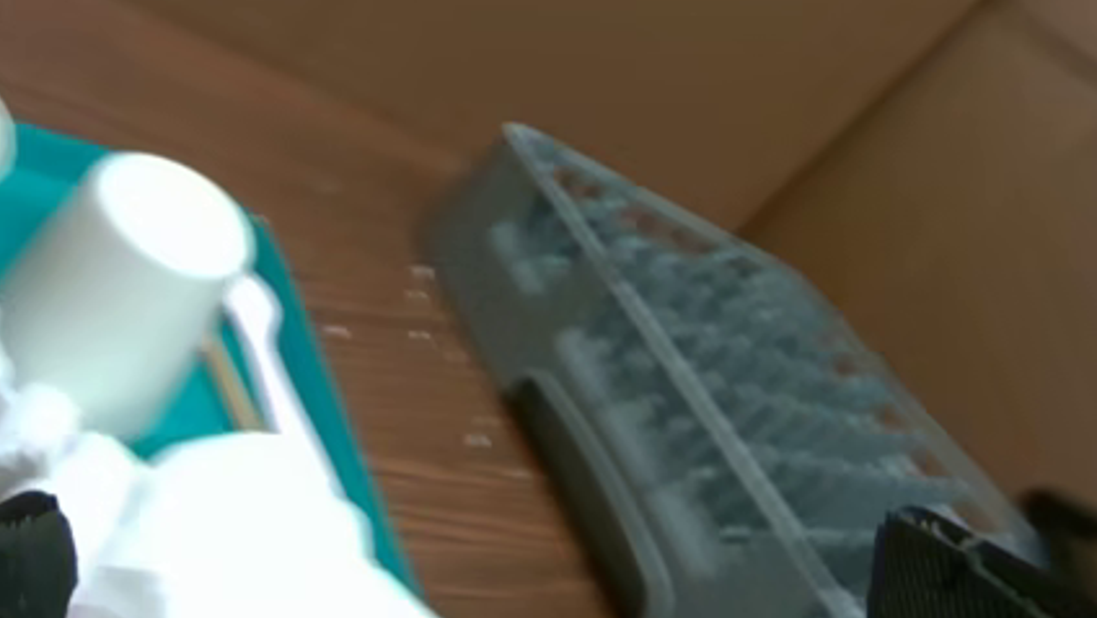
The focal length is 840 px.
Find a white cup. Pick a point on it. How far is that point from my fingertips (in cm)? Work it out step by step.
Where the fingertips would meet: at (465, 537), depth ≈ 9.5 cm
White cup: at (128, 265), depth ≈ 25.5 cm
Forward = object depth − fingertip depth = 25.5 − 9.5 = 16.0 cm
Right of the fingertips ≈ -10.4 cm
Down from the fingertips ≈ -2.6 cm
Straight-line distance = √(forward² + right² + down²) = √(16.0² + (-10.4)² + (-2.6)²) = 19.3 cm
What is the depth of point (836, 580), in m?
0.369
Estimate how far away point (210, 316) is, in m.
0.284
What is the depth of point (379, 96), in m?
0.720
